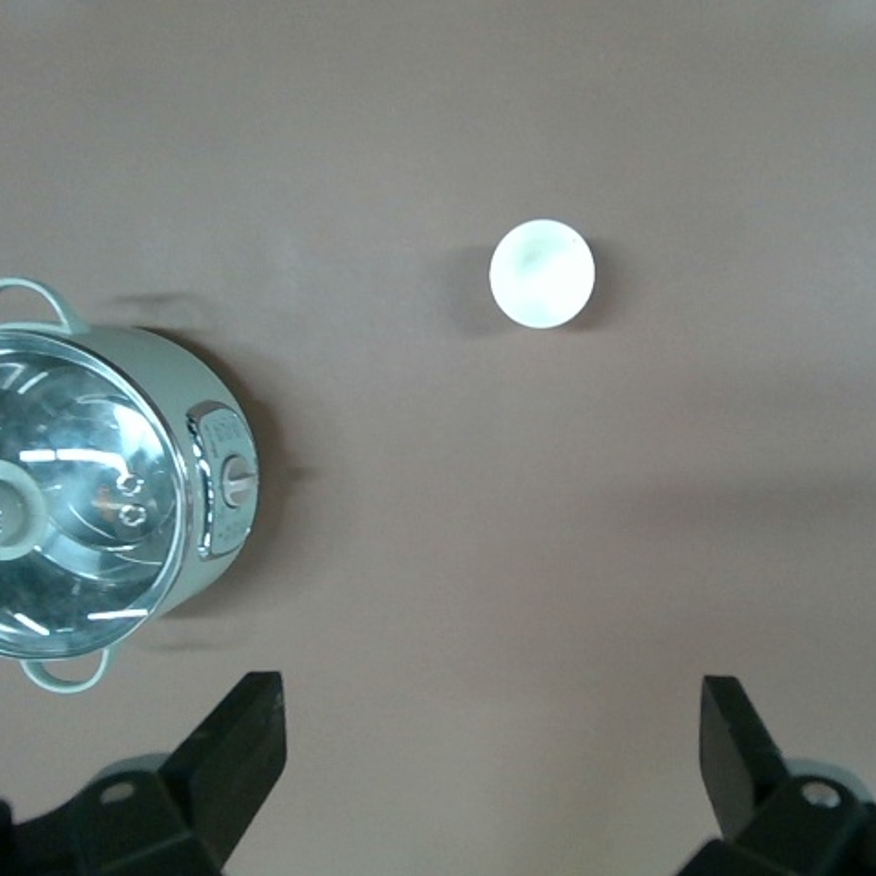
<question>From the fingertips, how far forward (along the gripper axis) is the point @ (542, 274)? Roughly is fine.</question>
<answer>approx. 408 mm</answer>
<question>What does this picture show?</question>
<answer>Seen from above, a pale pot-like appliance with a clear lid and a control knob sits on a plain surface near a round white object, with two dark gripper fingers at the bottom edge.</answer>
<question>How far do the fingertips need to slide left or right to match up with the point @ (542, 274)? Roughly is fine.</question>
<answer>right by 14 mm</answer>
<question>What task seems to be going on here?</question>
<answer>A gripper seems to be approaching items on a flat surface, perhaps to pick one up, though the exact task isn't clear.</answer>
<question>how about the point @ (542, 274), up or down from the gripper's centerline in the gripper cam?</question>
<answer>up</answer>
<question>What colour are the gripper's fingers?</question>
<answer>They are black.</answer>
